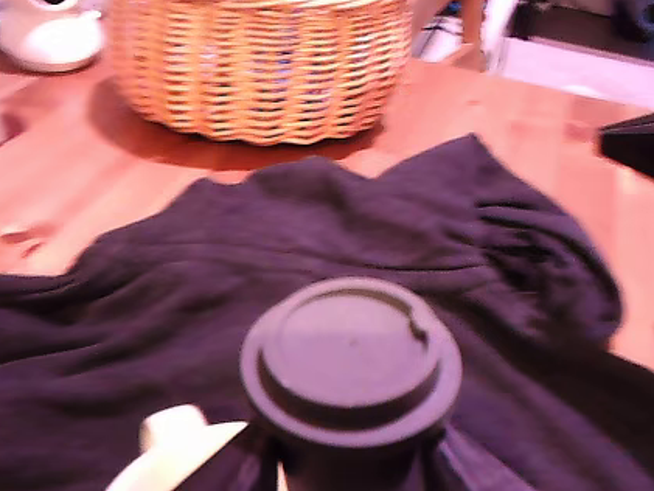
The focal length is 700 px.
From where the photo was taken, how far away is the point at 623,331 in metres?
0.402

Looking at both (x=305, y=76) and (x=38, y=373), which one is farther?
(x=305, y=76)

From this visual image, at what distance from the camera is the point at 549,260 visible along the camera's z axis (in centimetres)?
37.3

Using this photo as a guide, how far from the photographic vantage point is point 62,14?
58.8 centimetres

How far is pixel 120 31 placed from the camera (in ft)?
1.644

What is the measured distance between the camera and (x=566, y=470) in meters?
0.299

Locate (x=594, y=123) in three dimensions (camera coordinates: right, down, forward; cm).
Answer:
(23.3, -10.6, 62.3)

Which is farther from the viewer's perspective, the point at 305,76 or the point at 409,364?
the point at 305,76

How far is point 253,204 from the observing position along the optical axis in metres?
0.385

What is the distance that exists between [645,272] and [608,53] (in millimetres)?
2813

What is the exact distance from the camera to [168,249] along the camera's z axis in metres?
0.347

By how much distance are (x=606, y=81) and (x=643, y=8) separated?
0.544 m

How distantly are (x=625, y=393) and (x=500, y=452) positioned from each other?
0.245 ft

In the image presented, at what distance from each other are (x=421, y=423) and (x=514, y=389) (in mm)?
232

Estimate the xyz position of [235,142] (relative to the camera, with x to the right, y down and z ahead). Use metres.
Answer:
(-0.069, -0.078, 0.533)

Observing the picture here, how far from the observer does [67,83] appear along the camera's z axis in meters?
0.585

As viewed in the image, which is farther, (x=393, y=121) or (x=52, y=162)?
(x=393, y=121)

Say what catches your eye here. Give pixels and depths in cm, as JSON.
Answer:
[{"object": "wicker basket", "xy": [258, 44], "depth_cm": 46.5}, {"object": "cloth", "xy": [3, 395], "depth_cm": 28.1}, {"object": "small coffee capsule", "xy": [353, 362], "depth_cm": 10.8}]
